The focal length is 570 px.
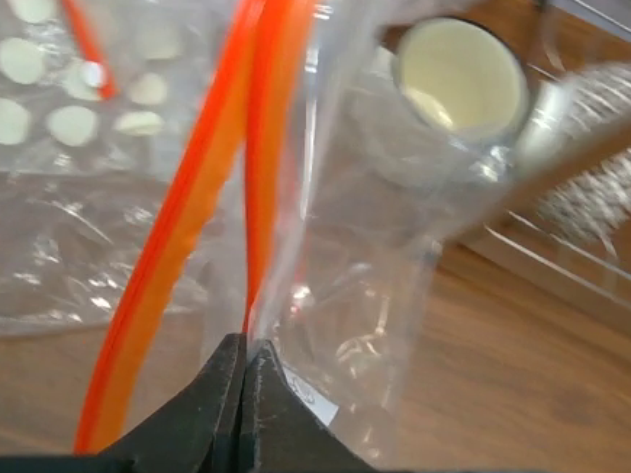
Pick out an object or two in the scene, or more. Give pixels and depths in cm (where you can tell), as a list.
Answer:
- zip-top bag [286, 195]
- white cup [460, 74]: 37.4 cm

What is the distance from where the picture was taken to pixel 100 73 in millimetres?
358

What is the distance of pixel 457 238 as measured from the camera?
1.213 ft

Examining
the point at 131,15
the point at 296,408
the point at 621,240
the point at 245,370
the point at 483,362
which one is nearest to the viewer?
the point at 296,408

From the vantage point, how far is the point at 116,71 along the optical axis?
364mm

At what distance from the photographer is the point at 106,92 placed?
358 mm

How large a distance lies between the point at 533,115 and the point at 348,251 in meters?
0.144

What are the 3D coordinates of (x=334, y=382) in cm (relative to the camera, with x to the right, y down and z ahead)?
(1.2, 9.6, 37.1)

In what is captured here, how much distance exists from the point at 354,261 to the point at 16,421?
235 millimetres

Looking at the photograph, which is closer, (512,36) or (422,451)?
(422,451)

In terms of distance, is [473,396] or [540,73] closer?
[473,396]

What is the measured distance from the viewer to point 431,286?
1.339 ft

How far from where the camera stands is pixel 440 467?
37.5 centimetres

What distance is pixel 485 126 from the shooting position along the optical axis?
356 millimetres

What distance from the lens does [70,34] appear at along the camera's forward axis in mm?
357

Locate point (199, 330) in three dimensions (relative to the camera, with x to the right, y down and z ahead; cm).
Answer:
(-7.4, 6.0, 35.5)

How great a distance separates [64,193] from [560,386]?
0.366 meters
